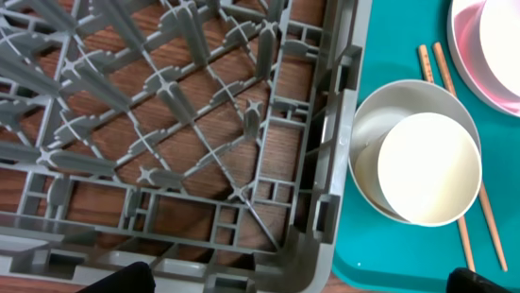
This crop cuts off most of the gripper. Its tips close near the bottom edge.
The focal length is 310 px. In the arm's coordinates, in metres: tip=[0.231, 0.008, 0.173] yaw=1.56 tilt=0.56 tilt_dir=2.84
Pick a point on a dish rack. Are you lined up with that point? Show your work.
Dish rack: at (56, 249)
Spot straight below the gripper: (263, 226)
Offset right in the picture ≈ -0.124 m
Offset up in the picture ≈ -0.006 m
Picture right, in the arm's axes = (cos(yaw), sin(yaw)) = (cos(1.56), sin(1.56)) = (0.011, 1.000)
Picture up, in the arm's axes = (-sin(yaw), cos(yaw)) = (-1.000, 0.011)
Move = offset right × picture right + offset up × picture up = -0.124 × (0.011, 1.000) + (-0.006) × (-1.000, 0.011) = (0.005, -0.124) m
Goal = tip + move = (0.231, 0.008) + (0.005, -0.124) = (0.236, -0.116) m
Distance to move = √(0.005² + (-0.124)²) = 0.124 m
Lined up (within 0.02 m)? 0.124 ≥ 0.02, so no
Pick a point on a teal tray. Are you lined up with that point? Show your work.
Teal tray: at (397, 258)
Spot straight below the gripper: (263, 226)
Offset right in the picture ≈ 0.127 m
Offset up in the picture ≈ -0.033 m
Picture right, in the arm's axes = (cos(yaw), sin(yaw)) = (cos(1.56), sin(1.56)) = (0.011, 1.000)
Picture up, in the arm's axes = (-sin(yaw), cos(yaw)) = (-1.000, 0.011)
Move = offset right × picture right + offset up × picture up = 0.127 × (0.011, 1.000) + (-0.033) × (-1.000, 0.011) = (0.034, 0.127) m
Goal = tip + move = (0.231, 0.008) + (0.034, 0.127) = (0.265, 0.135) m
Distance to move = √(0.034² + 0.127²) = 0.131 m
Lined up (within 0.02 m)? 0.131 ≥ 0.02, so no
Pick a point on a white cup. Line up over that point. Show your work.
White cup: at (418, 165)
Spot straight below the gripper: (263, 226)
Offset right in the picture ≈ 0.098 m
Offset up in the picture ≈ 0.047 m
Picture right, in the arm's axes = (cos(yaw), sin(yaw)) = (cos(1.56), sin(1.56)) = (0.011, 1.000)
Picture up, in the arm's axes = (-sin(yaw), cos(yaw)) = (-1.000, 0.011)
Move = offset right × picture right + offset up × picture up = 0.098 × (0.011, 1.000) + 0.047 × (-1.000, 0.011) = (-0.046, 0.099) m
Goal = tip + move = (0.231, 0.008) + (-0.046, 0.099) = (0.185, 0.107) m
Distance to move = √((-0.046)² + 0.099²) = 0.109 m
Lined up before the move (within 0.02 m)? 0.109 ≥ 0.02, so no
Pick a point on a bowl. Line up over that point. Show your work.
Bowl: at (404, 98)
Spot straight below the gripper: (263, 226)
Offset right in the picture ≈ 0.118 m
Offset up in the picture ≈ 0.111 m
Picture right, in the arm's axes = (cos(yaw), sin(yaw)) = (cos(1.56), sin(1.56)) = (0.011, 1.000)
Picture up, in the arm's axes = (-sin(yaw), cos(yaw)) = (-1.000, 0.011)
Move = offset right × picture right + offset up × picture up = 0.118 × (0.011, 1.000) + 0.111 × (-1.000, 0.011) = (-0.110, 0.119) m
Goal = tip + move = (0.231, 0.008) + (-0.110, 0.119) = (0.121, 0.127) m
Distance to move = √((-0.110)² + 0.119²) = 0.162 m
Lined up before the move (within 0.02 m)? 0.162 ≥ 0.02, so no
